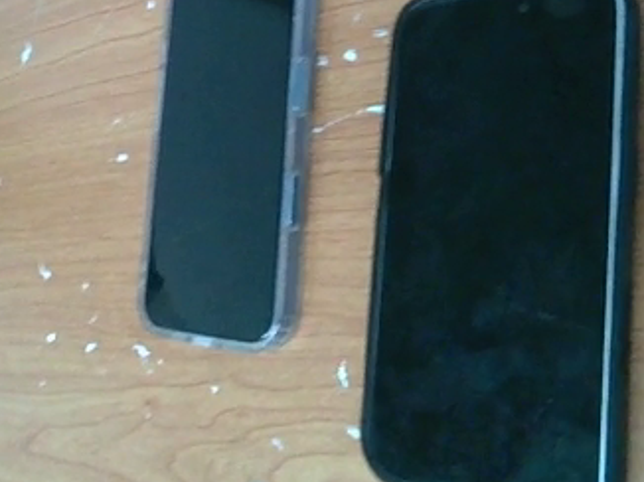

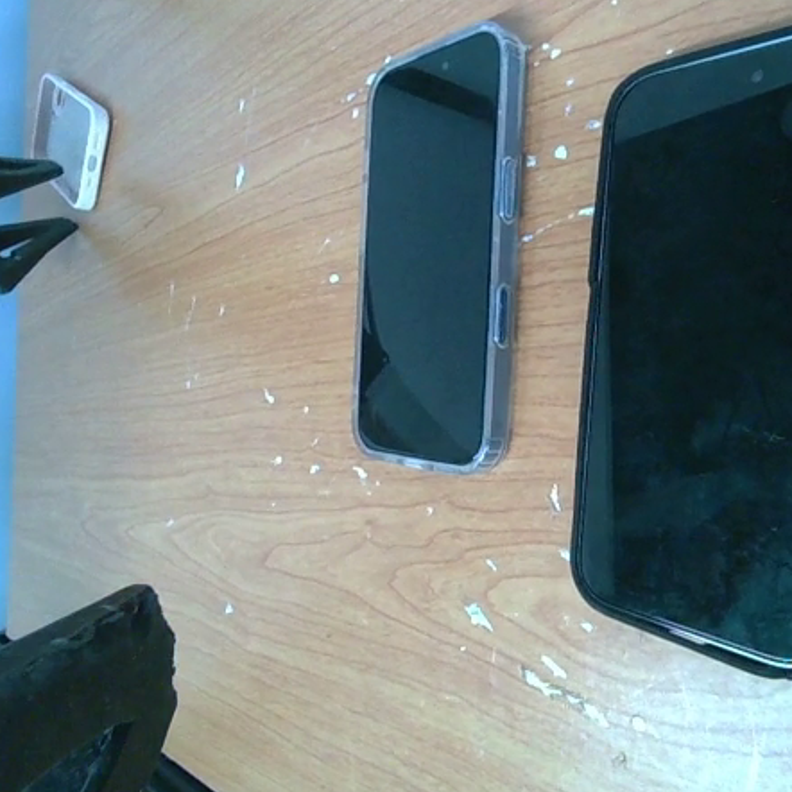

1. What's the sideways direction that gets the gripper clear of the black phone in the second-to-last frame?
left
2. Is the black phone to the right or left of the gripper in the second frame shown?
right
